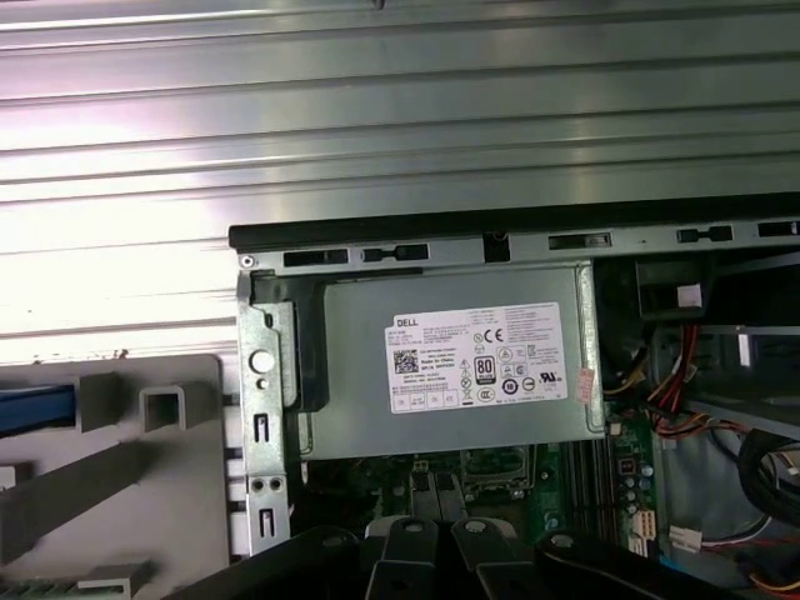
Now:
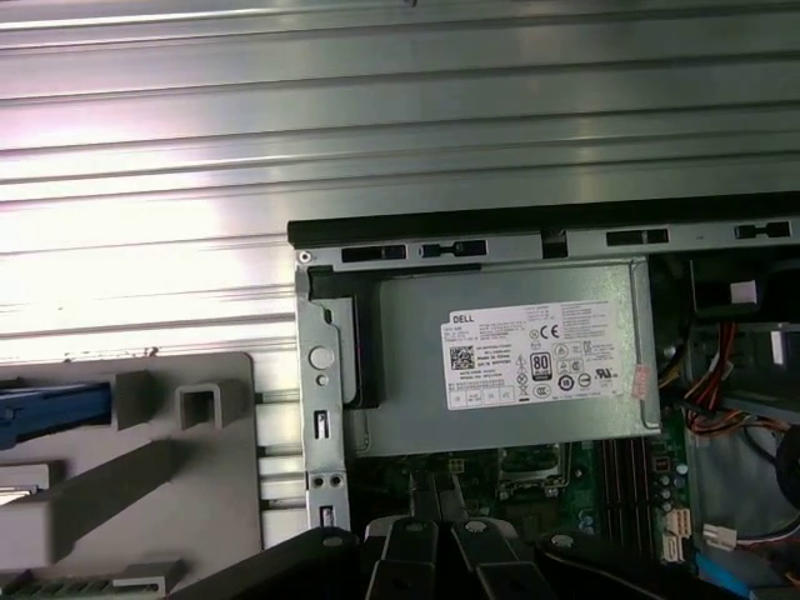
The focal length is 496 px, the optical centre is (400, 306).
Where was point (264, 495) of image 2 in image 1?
[232, 497]
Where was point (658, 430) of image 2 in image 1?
[602, 434]
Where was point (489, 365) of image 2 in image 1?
[433, 369]
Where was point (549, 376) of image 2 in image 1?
[493, 380]
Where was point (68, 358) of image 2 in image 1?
[37, 360]
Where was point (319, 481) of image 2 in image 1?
[259, 485]
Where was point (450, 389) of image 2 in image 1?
[394, 392]
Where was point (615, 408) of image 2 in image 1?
[560, 411]
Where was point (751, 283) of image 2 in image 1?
[696, 286]
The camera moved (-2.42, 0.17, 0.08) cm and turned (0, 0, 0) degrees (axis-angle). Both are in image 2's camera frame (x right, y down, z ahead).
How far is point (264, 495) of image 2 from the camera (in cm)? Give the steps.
In image 1: (232, 497)
Lens distortion: small
Without the rotation = (232, 497) rotated by (0, 0, 0) degrees = (232, 497)
Parallax in x = 232 - 264 = -32 px
Pixels from centre = 232 - 400 = -168 px
Depth = (focal length × move right - pixels from centre × move ahead) / parallax = (496 × (-2.42) - (-168) × 0.08) / (-32) = (-1200.32 - (-13.44)) / (-32) = -1186.88 / (-32) = 37.1 cm
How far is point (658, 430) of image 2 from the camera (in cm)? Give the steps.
In image 1: (602, 434)
Lens distortion: small
Without the rotation = (602, 434) rotated by (0, 0, 0) degrees = (602, 434)
Parallax in x = 602 - 658 = -56 px
Pixels from centre = 602 - 400 = 202 px
Depth = (focal length × move right - pixels from centre × move ahead) / parallax = (496 × (-2.42) - 202 × 0.08) / (-56) = (-1200.32 - 16.16) / (-56) = -1216.48 / (-56) = 21.7 cm
